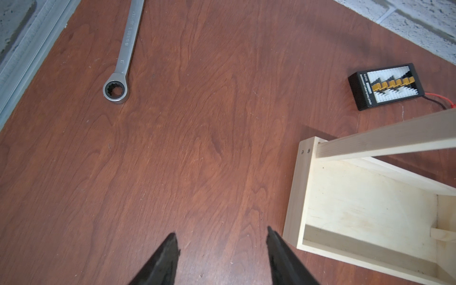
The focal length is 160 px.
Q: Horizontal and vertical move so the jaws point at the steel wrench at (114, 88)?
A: Left: 167 mm, then up: 52 mm
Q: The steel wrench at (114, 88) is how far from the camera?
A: Approximately 244 mm
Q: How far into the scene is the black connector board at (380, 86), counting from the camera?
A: Approximately 299 mm
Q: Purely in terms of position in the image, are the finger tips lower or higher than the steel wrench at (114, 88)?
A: Lower
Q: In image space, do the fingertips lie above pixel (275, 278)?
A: Yes
